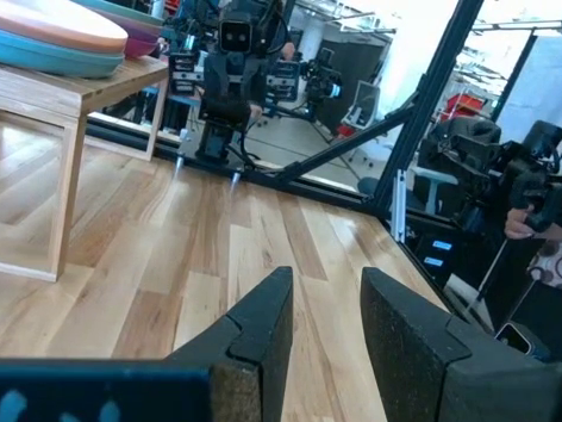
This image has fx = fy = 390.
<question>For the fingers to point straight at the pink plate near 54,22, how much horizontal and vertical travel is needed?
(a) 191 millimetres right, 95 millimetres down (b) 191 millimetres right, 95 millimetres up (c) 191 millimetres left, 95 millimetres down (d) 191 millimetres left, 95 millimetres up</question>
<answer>d</answer>
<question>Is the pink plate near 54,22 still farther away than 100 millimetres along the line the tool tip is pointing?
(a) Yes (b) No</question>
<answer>a</answer>
